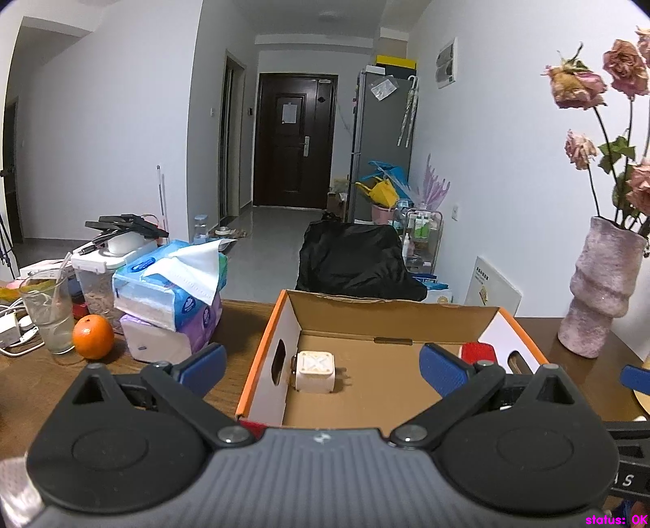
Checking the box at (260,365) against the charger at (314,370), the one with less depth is the box.
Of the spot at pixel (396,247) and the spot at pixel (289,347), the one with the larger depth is the spot at pixel (396,247).
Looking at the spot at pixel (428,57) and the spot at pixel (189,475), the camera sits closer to the spot at pixel (189,475).
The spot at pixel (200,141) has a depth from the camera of 2.47 meters.
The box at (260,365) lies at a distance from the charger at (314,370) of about 0.07 meters.
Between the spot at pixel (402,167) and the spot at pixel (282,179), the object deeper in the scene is the spot at pixel (282,179).
